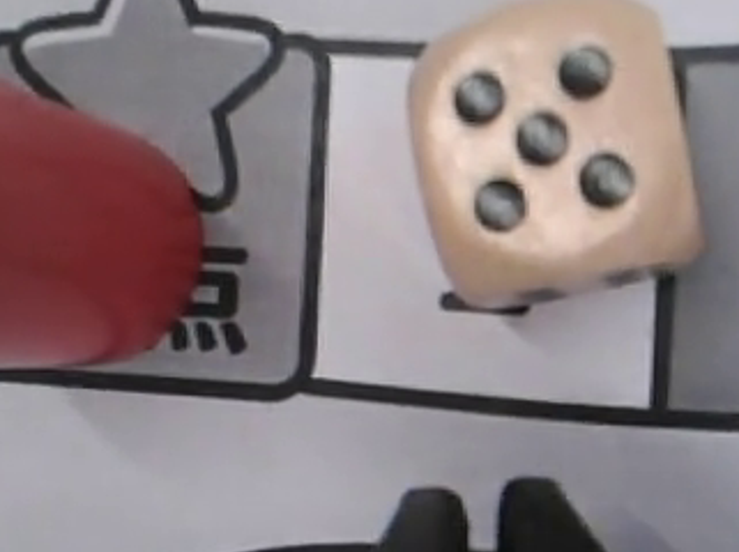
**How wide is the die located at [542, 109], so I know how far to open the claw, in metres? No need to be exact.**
0.03

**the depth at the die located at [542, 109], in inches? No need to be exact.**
5

